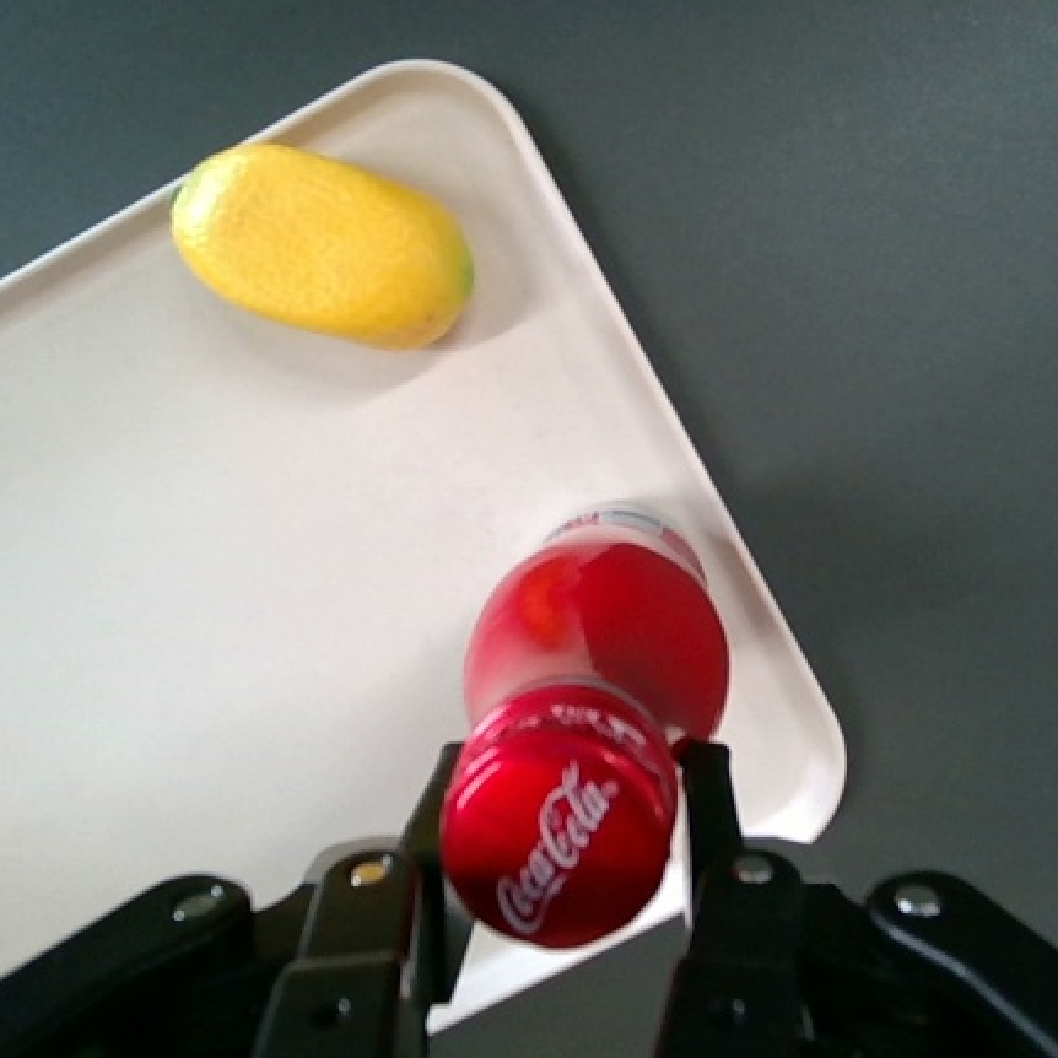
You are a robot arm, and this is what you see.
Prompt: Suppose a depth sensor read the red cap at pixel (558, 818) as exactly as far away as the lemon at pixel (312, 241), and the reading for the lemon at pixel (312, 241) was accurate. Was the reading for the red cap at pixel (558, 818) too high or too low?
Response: too high

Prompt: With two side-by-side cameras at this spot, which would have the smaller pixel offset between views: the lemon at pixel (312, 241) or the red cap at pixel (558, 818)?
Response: the lemon

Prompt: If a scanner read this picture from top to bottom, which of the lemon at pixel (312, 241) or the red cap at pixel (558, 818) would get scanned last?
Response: the red cap

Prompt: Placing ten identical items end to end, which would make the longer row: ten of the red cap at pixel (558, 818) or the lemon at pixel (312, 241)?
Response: the lemon

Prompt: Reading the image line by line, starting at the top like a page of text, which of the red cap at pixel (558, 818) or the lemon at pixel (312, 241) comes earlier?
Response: the lemon

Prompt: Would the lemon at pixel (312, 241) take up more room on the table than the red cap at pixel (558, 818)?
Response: yes

